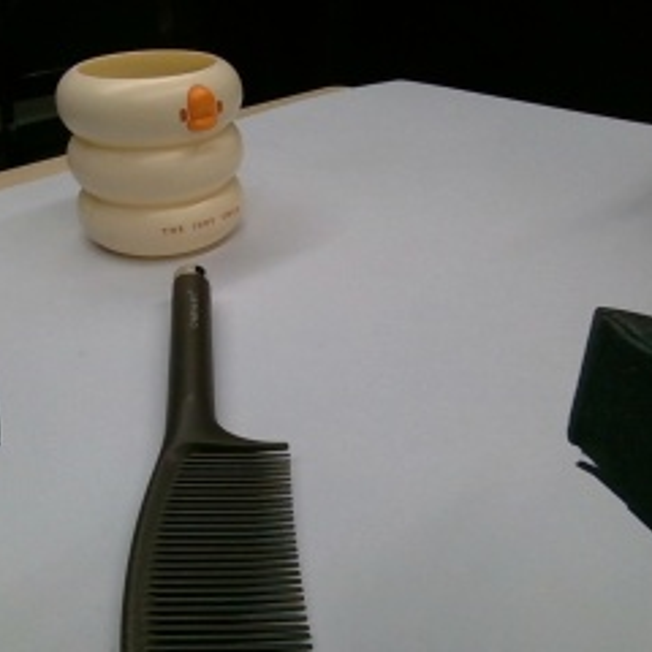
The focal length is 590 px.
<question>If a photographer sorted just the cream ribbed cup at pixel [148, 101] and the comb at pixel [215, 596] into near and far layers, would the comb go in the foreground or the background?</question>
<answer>the foreground</answer>
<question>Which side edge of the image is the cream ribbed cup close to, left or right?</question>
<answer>left</answer>
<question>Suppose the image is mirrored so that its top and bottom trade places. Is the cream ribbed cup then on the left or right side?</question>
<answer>left</answer>
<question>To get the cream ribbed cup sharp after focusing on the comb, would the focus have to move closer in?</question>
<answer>no</answer>
